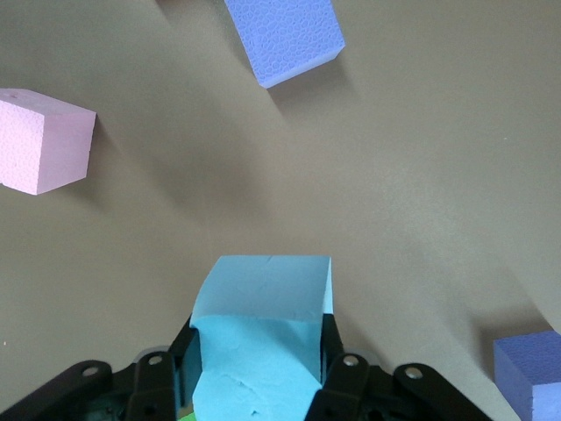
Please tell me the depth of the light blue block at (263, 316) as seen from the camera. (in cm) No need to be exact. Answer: Estimated at 13 centimetres.
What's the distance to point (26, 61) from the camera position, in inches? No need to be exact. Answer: Depth: 11 inches.
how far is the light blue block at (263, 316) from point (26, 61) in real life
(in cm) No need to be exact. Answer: About 30 centimetres.
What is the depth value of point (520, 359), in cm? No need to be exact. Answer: Approximately 32 centimetres.
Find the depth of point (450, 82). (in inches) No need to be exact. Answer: Its depth is about 11 inches.
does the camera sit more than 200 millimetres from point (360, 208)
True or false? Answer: true
